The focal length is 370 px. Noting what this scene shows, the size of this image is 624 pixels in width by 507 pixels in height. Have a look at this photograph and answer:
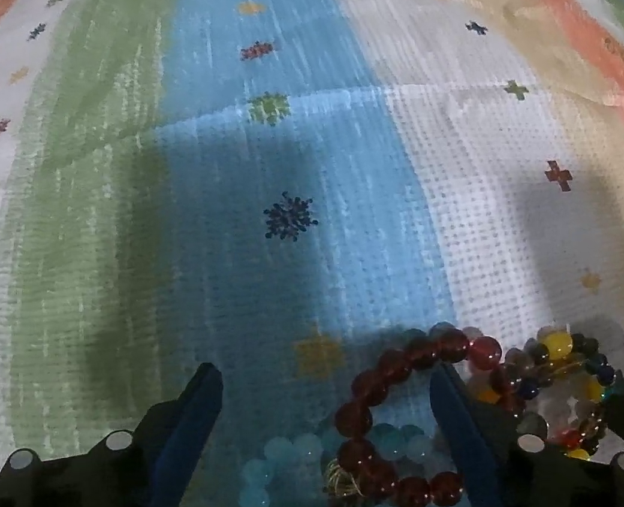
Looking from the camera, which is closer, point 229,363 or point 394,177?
point 229,363

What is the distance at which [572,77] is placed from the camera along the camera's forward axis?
19.5cm

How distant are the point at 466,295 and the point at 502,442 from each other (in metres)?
0.079

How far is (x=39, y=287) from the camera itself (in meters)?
0.138

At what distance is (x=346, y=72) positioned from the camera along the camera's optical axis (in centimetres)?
18.2

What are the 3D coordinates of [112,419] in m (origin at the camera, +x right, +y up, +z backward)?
(-0.080, -0.064, -0.120)

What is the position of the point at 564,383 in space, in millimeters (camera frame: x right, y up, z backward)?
(113, -57, -129)

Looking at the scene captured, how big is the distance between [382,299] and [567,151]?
144 millimetres

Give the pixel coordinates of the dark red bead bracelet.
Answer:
[380, 422]

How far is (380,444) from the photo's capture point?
0.121 meters

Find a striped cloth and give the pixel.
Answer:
(320, 135)

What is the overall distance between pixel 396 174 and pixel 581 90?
174 mm

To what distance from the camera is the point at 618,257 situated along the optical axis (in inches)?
5.88

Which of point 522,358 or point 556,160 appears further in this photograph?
point 556,160

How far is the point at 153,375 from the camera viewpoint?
12.9cm

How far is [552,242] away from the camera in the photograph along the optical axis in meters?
0.151

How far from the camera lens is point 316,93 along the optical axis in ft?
0.580

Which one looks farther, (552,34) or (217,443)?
(552,34)

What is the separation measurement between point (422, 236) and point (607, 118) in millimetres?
185

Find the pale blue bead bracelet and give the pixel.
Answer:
(283, 463)
